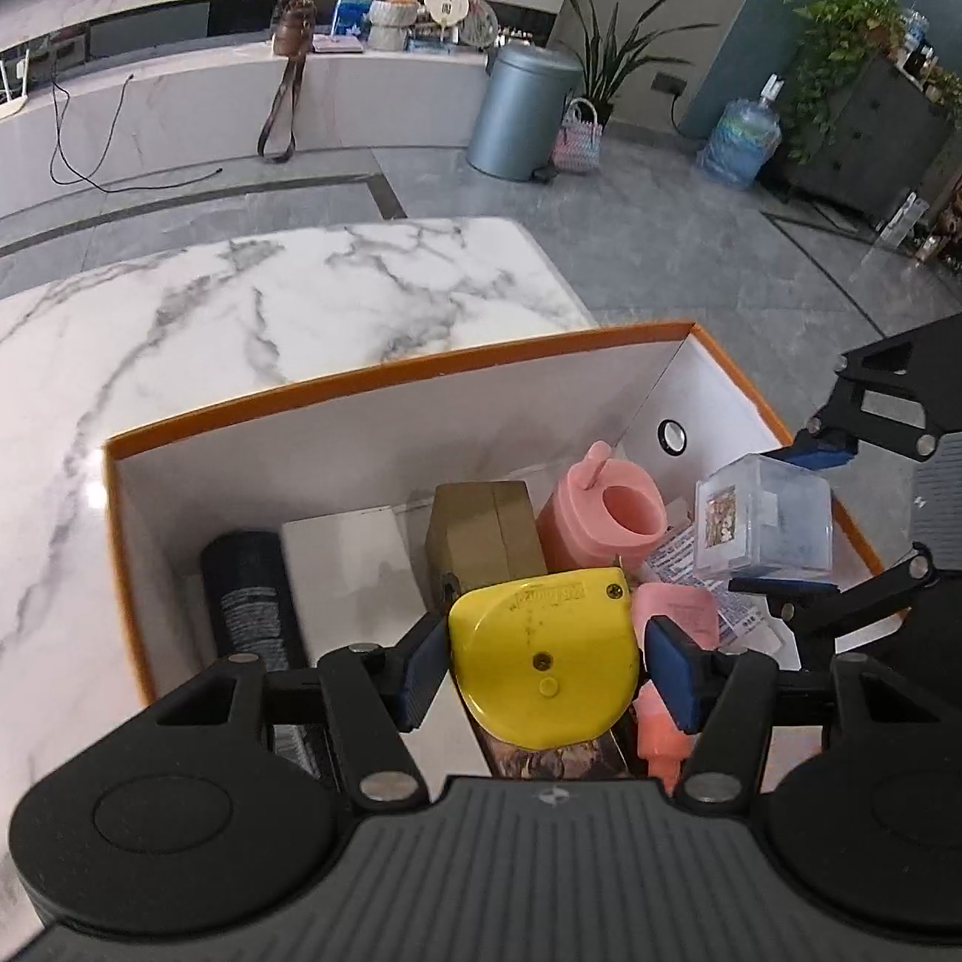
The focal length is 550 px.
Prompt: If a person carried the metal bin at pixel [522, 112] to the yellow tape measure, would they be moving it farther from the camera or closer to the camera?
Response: closer

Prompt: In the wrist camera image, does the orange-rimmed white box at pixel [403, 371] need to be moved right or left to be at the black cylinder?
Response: left

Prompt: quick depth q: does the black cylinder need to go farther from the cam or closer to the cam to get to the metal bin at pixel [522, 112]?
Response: farther

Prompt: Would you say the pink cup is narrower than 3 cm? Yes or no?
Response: no

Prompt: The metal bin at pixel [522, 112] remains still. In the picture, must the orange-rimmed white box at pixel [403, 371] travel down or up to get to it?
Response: up

